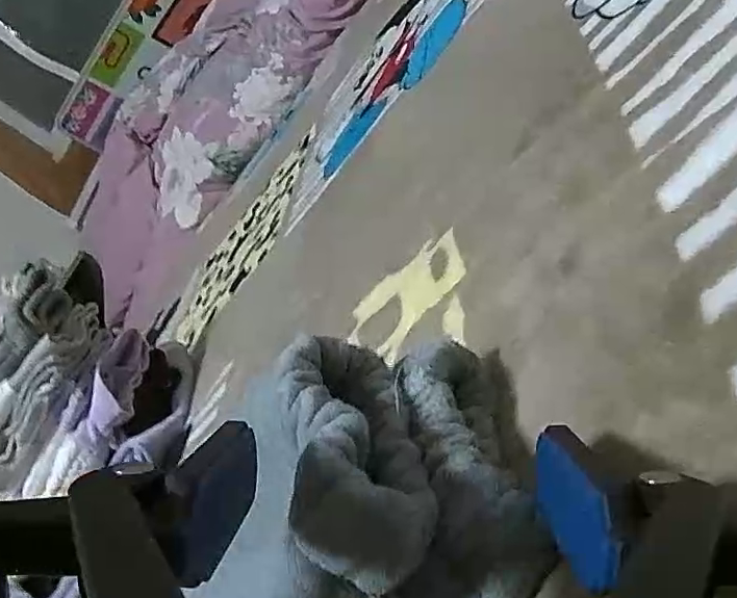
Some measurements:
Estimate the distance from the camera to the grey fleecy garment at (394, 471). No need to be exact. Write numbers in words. Seventeen centimetres.
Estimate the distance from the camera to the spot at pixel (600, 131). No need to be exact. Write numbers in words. Twenty-four centimetres.
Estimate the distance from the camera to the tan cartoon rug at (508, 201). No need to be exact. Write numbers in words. Twenty-seven centimetres.
